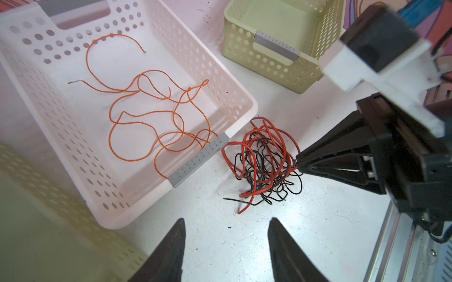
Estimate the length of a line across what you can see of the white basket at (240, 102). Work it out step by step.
Physical size ≈ 21.4 cm
Opposite edges: (44, 134), (184, 24)
Size in pixels = √((184 − 44)² + (134 − 24)²) = 178 px
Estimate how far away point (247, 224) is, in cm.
23.6
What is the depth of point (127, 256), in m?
0.16
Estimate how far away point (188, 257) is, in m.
0.21
